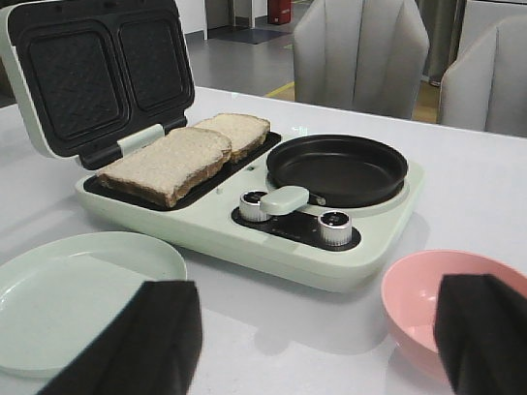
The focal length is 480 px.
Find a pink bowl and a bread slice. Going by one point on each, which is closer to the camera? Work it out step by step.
Pink bowl: pixel (410, 286), depth ~ 41.6 cm
Bread slice: pixel (160, 171), depth ~ 51.9 cm
Compare the depths: 41.6 < 51.9
Answer: pink bowl
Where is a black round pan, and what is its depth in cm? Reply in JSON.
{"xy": [354, 171], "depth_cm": 58.4}
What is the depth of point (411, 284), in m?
0.42
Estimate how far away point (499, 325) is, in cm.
8.9
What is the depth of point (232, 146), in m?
0.57
